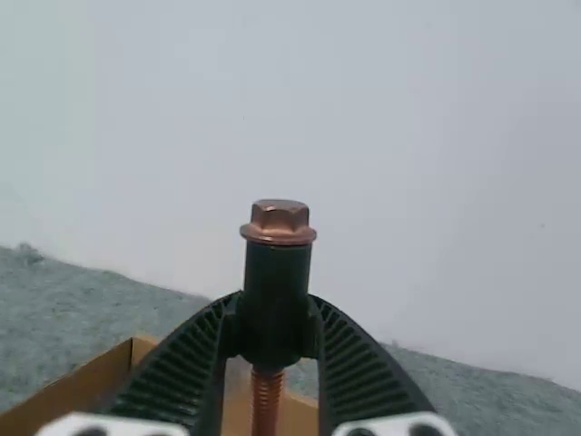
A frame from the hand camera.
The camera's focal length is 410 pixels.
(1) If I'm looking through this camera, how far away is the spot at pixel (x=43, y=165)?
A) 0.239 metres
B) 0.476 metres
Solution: B
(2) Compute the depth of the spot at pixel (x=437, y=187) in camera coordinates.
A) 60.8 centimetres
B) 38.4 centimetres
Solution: B
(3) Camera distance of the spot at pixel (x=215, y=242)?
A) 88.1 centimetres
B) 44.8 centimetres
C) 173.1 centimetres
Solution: B
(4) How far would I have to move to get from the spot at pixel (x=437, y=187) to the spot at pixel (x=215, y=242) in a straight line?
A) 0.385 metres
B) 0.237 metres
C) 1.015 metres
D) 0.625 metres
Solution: B
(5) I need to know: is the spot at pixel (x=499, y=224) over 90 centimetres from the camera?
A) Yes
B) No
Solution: B
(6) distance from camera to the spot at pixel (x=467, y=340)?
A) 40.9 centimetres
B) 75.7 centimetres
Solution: A
